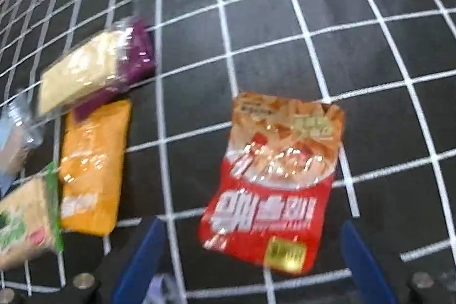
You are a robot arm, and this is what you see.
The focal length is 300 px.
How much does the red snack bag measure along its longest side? 0.088 metres end to end.
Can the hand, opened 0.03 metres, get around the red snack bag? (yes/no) no
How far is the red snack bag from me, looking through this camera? Depth: 0.153 metres.
